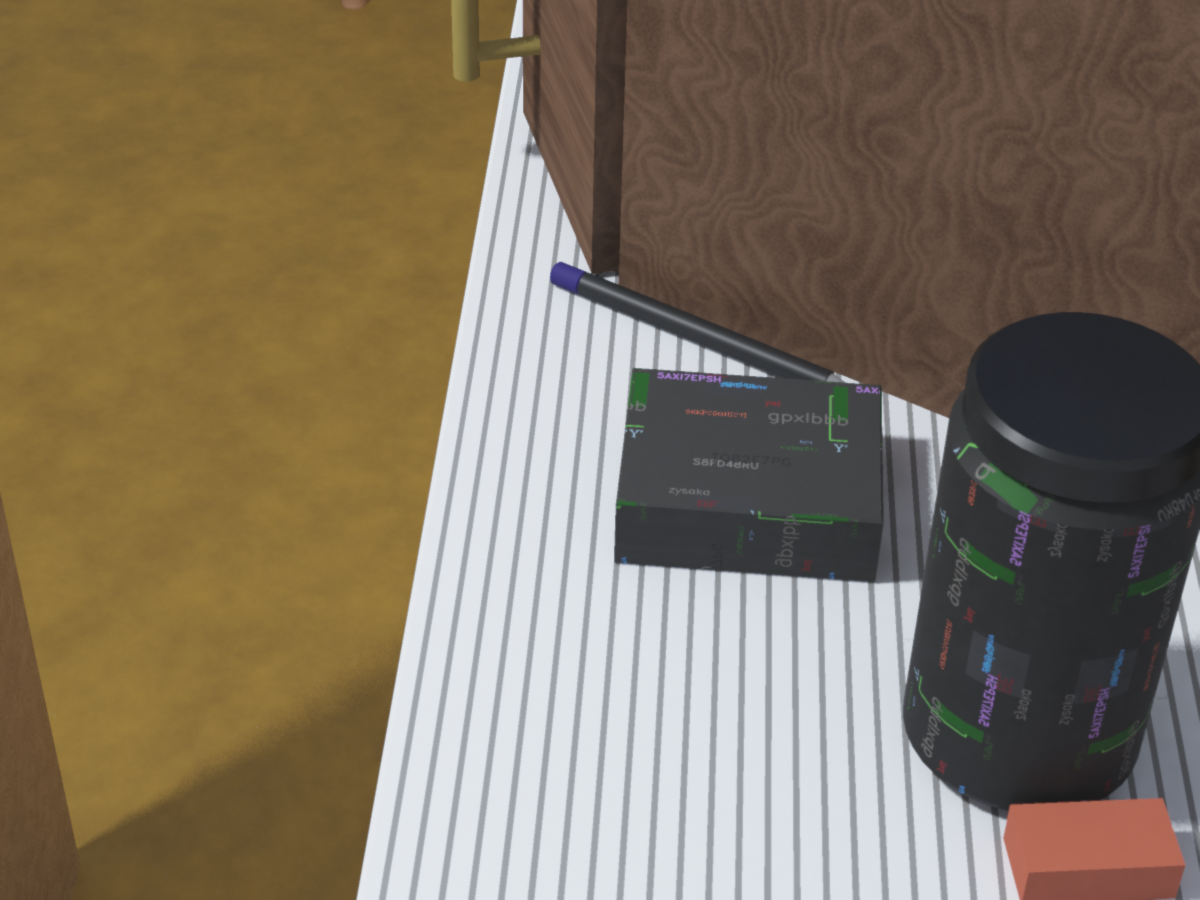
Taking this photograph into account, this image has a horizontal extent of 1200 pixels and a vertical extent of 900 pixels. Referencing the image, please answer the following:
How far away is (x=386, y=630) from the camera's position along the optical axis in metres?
1.746

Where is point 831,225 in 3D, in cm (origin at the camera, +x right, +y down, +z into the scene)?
(8.3, -8.0, 78.5)

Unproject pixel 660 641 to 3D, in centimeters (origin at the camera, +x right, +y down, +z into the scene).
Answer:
(2.0, 6.2, 71.7)

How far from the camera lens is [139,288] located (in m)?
2.079

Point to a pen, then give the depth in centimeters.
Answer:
(687, 325), 83.1 centimeters

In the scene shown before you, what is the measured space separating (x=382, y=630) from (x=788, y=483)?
3.436ft

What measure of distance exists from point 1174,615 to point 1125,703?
29mm

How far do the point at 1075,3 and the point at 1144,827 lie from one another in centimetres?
25.2

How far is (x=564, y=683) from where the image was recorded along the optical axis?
2.302 ft

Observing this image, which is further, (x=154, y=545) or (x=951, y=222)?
(x=154, y=545)

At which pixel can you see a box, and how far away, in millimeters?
(751,475), 736 millimeters

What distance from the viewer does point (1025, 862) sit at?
63.2 centimetres

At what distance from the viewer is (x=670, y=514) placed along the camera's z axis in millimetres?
726

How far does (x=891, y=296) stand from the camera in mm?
788

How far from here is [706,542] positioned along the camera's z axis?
2.405 feet

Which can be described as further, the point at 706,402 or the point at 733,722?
the point at 706,402

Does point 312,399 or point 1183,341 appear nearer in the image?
point 1183,341

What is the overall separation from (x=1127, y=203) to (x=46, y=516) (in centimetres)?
129.9

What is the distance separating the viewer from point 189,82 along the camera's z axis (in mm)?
2356
